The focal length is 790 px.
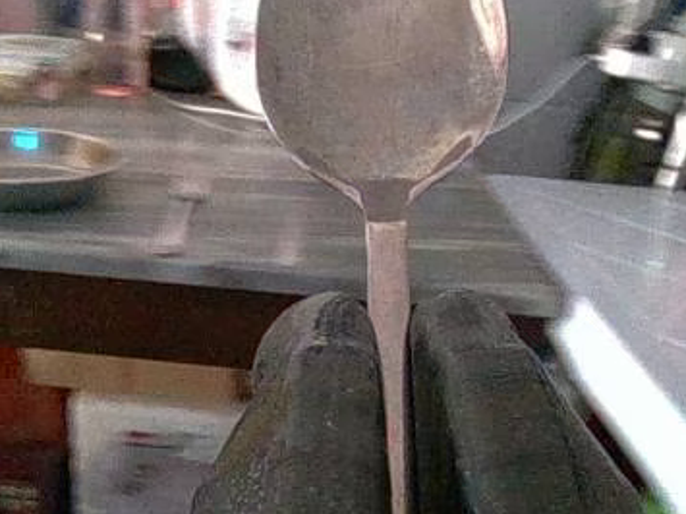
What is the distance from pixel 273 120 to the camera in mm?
124

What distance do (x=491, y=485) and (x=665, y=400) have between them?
0.382m

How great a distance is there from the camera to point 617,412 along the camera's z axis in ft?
1.471

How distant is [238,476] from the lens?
0.210 ft

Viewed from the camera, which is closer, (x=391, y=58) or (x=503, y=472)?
(x=503, y=472)

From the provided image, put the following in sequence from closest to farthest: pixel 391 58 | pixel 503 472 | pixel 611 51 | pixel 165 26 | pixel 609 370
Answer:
pixel 503 472 < pixel 391 58 < pixel 609 370 < pixel 611 51 < pixel 165 26

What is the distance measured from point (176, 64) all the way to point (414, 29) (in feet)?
3.140

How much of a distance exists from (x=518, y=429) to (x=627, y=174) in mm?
939

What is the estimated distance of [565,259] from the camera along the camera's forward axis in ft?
1.962

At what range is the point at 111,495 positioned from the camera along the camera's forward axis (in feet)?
3.096

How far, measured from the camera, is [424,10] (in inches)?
4.87

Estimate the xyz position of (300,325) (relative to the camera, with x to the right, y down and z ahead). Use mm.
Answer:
(-5, 8, 89)

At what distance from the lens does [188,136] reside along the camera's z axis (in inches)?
32.22

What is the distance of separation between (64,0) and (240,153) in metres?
0.464

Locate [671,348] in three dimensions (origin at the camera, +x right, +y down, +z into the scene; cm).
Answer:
(19.3, 5.4, 46.7)

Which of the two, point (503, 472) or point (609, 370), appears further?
point (609, 370)

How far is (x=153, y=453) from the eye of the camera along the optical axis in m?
1.029
